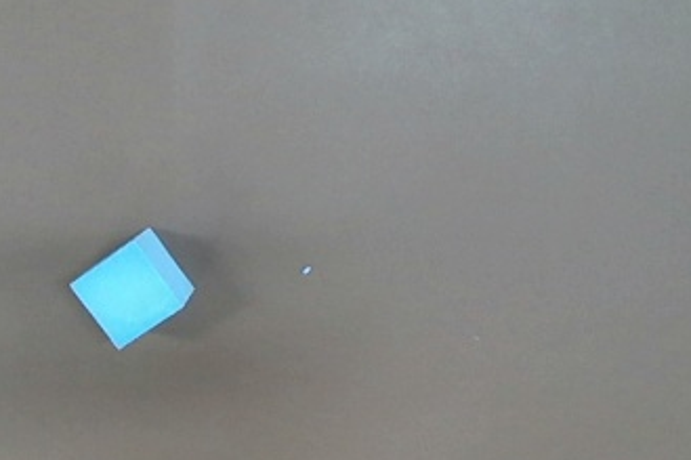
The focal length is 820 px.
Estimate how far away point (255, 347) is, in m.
0.653
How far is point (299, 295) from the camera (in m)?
0.645
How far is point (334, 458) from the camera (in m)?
0.669
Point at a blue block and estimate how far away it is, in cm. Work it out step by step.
Pixel: (137, 286)
Endpoints: (95, 318), (173, 261)
Apparent size = √((173 - 95)² + (318 - 261)²) = 97 px
True size ≈ 7.0 cm
Distance = focal length × true size / apparent size = 820 × 7.0 / 97 = 59.2 cm
